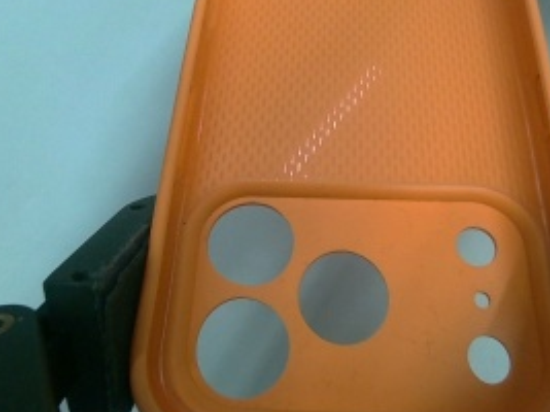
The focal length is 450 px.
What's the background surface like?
Plain, pale blue surface
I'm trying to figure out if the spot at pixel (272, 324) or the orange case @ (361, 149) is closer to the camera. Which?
the orange case @ (361, 149)
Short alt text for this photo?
Empty orange phone case beside a dark gripper
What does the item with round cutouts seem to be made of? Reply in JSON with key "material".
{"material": "plastic or silicone"}
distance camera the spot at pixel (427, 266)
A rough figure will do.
77 millimeters
